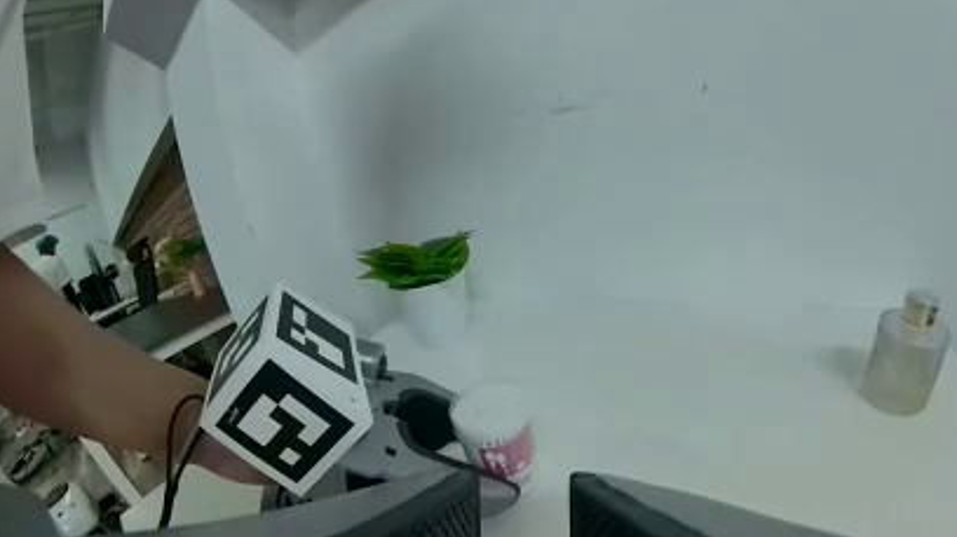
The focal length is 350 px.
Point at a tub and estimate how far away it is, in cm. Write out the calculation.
Pixel: (496, 430)
Endpoints: (456, 434), (531, 434)
Size in the image = 531 − 456 = 75 px
Actual size ≈ 5.0 cm
Depth = focal length × actual size ÷ size in the image = 350 × 5.0 ÷ 75 = 23.3 cm
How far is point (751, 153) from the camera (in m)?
0.36
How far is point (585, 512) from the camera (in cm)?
9.1
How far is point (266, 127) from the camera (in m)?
0.60
